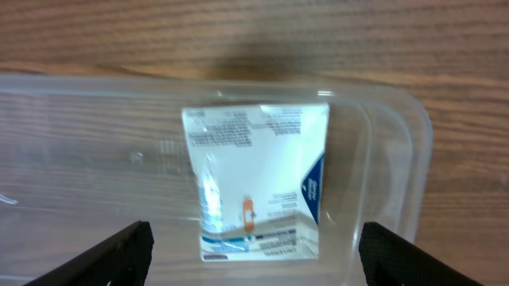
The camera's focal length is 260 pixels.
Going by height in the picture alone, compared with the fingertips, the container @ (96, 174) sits higher.
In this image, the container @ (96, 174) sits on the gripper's left.
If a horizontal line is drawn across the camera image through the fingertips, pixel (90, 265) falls below it.
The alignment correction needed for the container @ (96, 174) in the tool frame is 0.131 m left and 0.043 m down.
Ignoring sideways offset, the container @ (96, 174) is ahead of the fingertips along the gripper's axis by 0.111 m.
